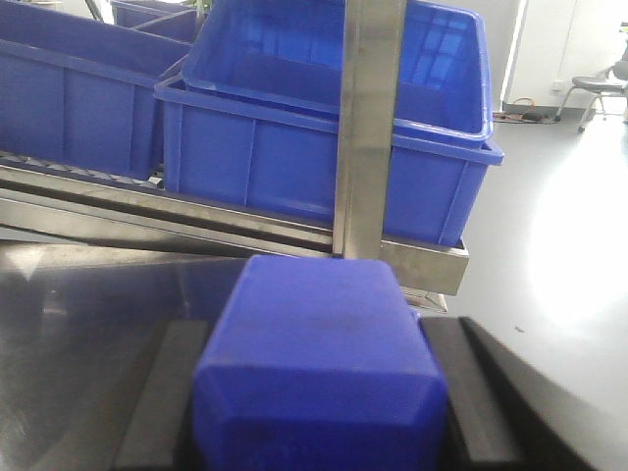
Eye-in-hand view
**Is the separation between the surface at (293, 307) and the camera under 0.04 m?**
Nope

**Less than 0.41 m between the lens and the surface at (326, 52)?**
Nope

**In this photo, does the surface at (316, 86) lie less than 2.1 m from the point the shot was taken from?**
Yep

